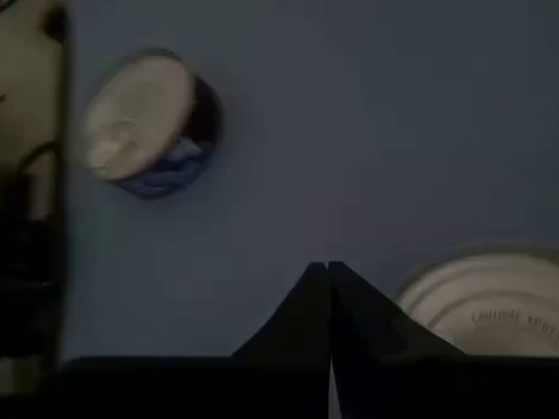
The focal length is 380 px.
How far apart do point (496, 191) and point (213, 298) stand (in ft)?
0.469

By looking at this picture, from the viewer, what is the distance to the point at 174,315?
204 millimetres

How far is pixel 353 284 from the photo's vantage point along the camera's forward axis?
0.285 ft

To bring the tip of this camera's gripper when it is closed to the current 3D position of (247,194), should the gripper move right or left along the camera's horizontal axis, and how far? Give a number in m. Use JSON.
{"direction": "left", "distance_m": 0.031}

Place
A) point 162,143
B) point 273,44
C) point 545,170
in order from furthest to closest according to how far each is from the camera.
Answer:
point 273,44
point 162,143
point 545,170

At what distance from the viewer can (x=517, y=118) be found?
0.540 ft

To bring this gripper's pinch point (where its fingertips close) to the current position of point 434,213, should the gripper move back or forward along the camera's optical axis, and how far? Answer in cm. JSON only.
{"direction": "forward", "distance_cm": 5.7}

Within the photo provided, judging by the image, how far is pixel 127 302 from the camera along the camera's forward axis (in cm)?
22.1

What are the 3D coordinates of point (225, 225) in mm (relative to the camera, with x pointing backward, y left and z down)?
(-210, 30, 9)

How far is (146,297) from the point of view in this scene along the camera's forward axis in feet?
0.709

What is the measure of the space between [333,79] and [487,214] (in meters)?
0.109

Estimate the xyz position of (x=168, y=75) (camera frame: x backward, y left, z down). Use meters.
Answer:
(-0.220, 0.064, -0.077)

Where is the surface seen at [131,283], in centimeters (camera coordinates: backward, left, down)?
(-22.4, 8.7, 4.3)

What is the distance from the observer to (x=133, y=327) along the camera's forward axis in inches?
8.38

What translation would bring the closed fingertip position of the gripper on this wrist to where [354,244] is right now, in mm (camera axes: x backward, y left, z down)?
(-68, -22, -3)

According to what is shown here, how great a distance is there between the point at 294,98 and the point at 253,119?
27mm

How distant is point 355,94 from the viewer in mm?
204

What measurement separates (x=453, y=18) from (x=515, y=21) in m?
0.029

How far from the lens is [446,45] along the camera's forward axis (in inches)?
7.51

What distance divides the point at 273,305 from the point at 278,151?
0.084 meters

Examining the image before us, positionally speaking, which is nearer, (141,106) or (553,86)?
(553,86)

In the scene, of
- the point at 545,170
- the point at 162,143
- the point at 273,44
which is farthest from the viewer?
the point at 273,44

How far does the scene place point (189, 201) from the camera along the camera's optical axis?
0.227 metres

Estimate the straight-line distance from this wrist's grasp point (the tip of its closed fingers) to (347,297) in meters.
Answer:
0.029

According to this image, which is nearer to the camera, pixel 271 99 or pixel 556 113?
pixel 556 113

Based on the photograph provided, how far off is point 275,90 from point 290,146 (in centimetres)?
4.2

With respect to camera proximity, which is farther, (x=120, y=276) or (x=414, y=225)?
(x=120, y=276)
